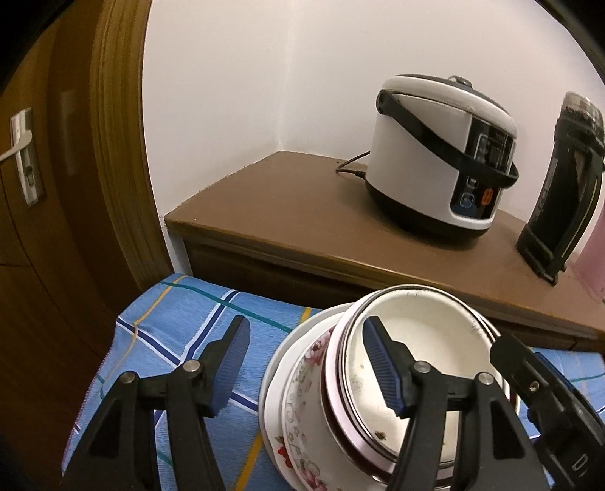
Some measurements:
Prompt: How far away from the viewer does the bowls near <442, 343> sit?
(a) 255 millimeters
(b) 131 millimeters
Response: (b) 131 millimeters

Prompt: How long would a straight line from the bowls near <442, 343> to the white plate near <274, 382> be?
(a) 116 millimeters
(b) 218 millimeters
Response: (a) 116 millimeters

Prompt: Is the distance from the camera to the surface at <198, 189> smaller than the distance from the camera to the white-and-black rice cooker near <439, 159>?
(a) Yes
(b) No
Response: (b) No

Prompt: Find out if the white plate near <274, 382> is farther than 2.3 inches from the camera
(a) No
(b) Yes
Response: (b) Yes

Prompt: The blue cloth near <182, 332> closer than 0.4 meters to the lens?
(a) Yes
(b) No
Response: (a) Yes

